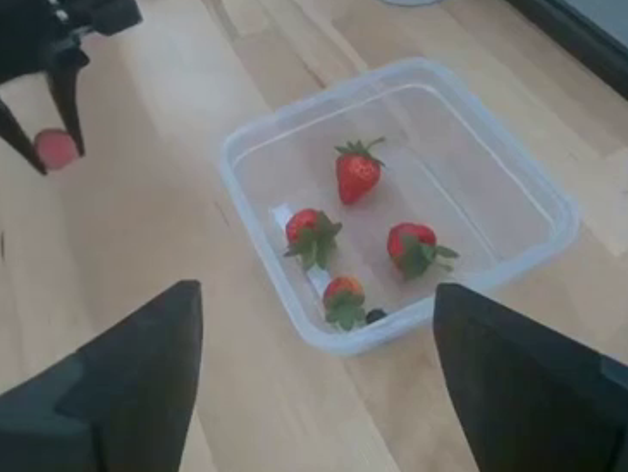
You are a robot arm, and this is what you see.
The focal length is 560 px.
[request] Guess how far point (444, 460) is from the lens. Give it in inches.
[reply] 12.2 inches
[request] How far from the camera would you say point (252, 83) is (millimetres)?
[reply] 483 millimetres
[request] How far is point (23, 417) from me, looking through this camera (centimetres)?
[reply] 5.5 centimetres
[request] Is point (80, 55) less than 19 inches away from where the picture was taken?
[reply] Yes
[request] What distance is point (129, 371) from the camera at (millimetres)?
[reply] 67 millimetres
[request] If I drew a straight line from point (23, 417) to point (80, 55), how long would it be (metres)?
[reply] 0.360 metres
